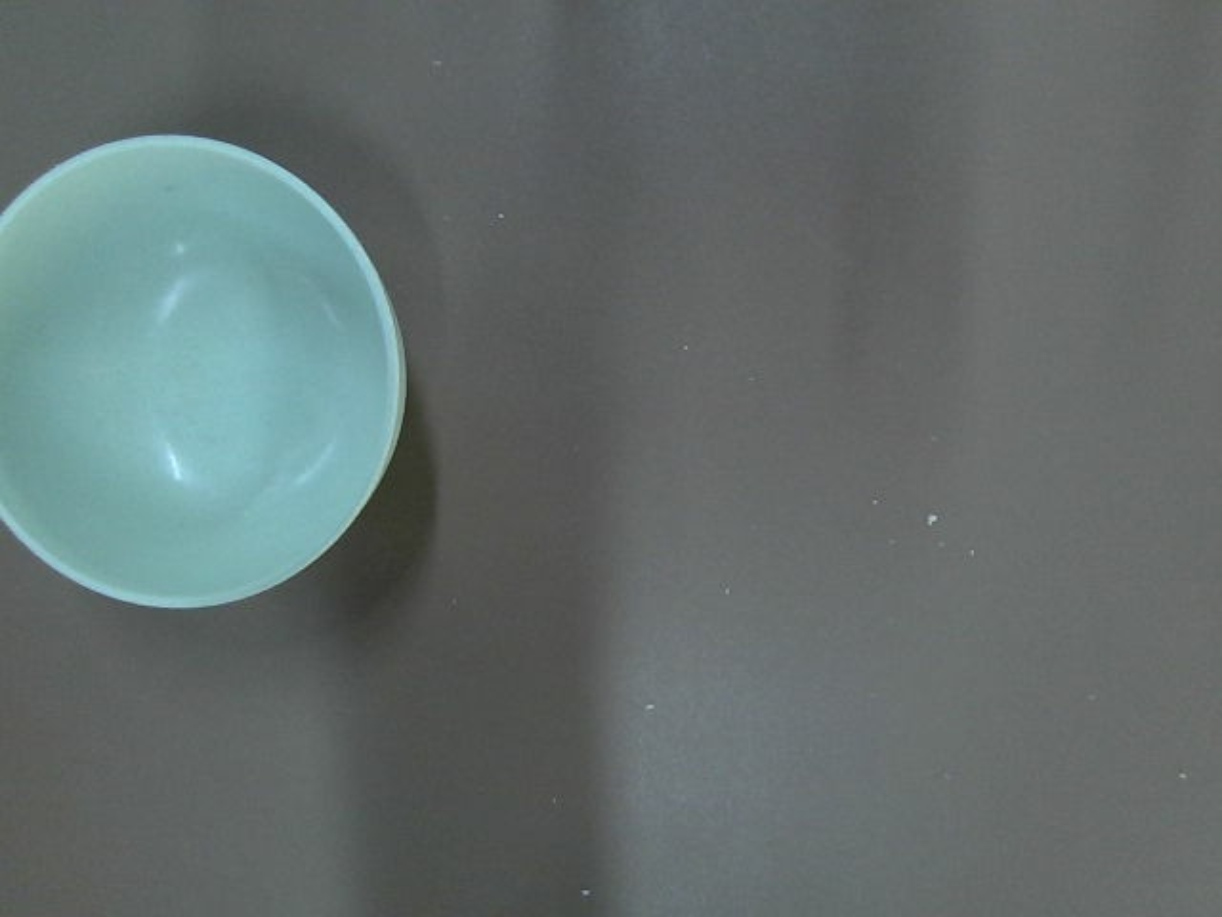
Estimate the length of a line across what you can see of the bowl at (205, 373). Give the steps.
Actual span ~ 13.4 cm
Opposite edges: (203, 138), (203, 604)
Span in pixels = 604 - 138 = 466 px
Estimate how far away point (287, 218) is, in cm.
27.4
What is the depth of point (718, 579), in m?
0.300
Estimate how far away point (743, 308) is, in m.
0.293
